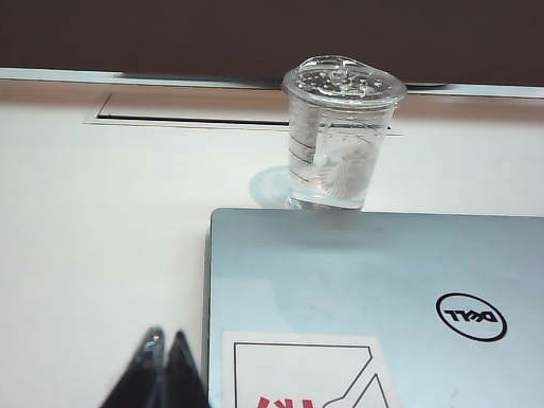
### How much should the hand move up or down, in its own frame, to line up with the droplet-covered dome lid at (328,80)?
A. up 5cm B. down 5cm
B. down 5cm

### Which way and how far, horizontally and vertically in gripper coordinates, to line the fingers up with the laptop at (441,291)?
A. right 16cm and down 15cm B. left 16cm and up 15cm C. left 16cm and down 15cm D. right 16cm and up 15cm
A. right 16cm and down 15cm

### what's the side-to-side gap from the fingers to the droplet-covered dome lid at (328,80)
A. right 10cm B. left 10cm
A. right 10cm

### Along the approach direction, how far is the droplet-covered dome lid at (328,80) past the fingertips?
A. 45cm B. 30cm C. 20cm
B. 30cm

